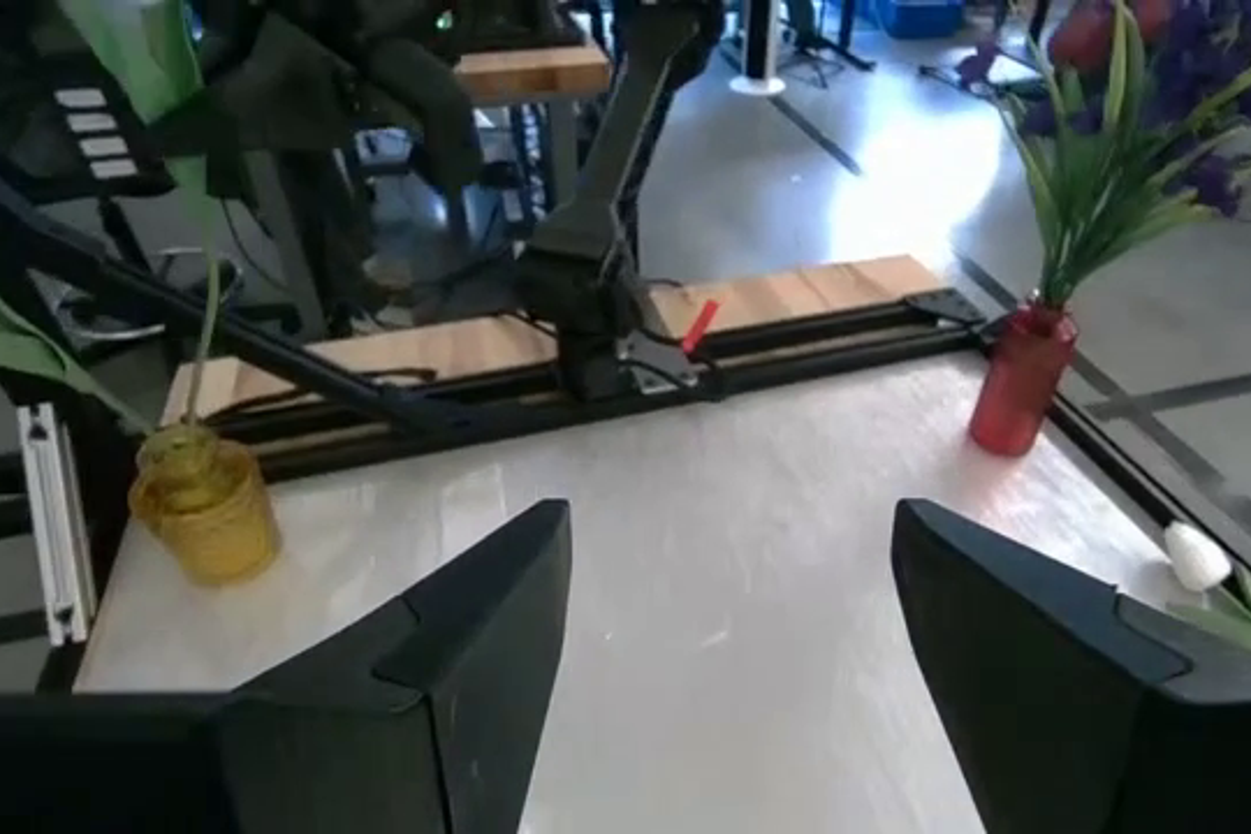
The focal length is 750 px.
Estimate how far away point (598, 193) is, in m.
0.56
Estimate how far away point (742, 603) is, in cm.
49.9
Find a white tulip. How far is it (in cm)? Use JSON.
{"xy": [1201, 559], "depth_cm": 49.4}
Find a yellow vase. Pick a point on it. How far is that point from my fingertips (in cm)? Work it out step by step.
Where the fingertips would meet: at (751, 540), depth ≈ 10.9 cm
Yellow vase: at (198, 499), depth ≈ 46.3 cm
Ahead = object depth − fingertip depth = 46.3 − 10.9 = 35.4 cm
Right of the fingertips ≈ -31.0 cm
Down from the fingertips ≈ 3.6 cm
Distance = √(ahead² + right² + down²) = √(35.4² + (-31.0)² + 3.6²) = 47.2 cm
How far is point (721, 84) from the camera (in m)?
4.07
